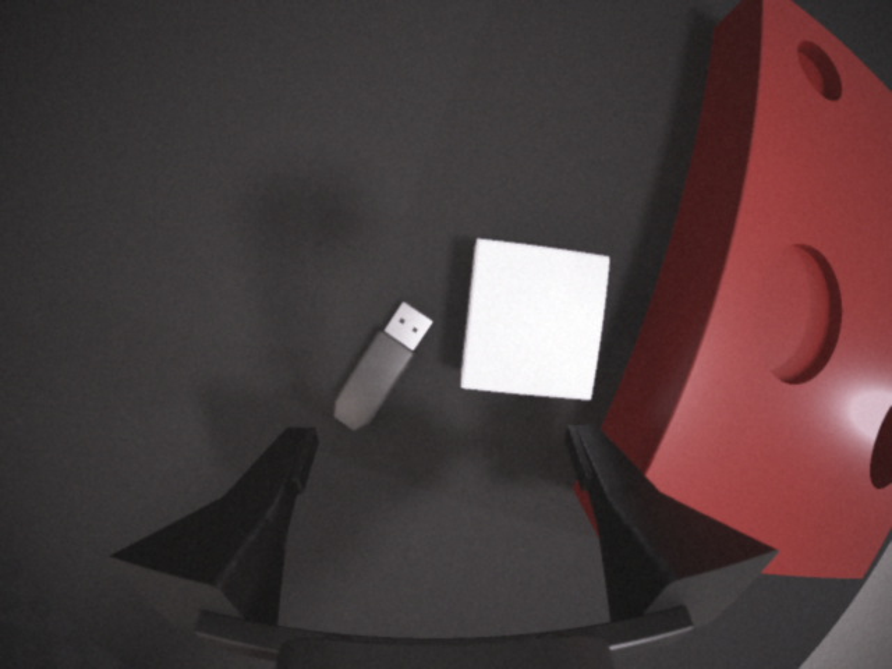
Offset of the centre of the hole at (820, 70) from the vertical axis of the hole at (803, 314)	9.8 centimetres
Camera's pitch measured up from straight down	7 degrees
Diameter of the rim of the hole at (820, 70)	2.6 centimetres
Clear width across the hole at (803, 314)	4.6 centimetres
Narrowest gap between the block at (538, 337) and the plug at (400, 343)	1.2 centimetres
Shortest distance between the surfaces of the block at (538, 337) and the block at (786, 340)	1.9 centimetres
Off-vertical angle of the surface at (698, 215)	0 degrees
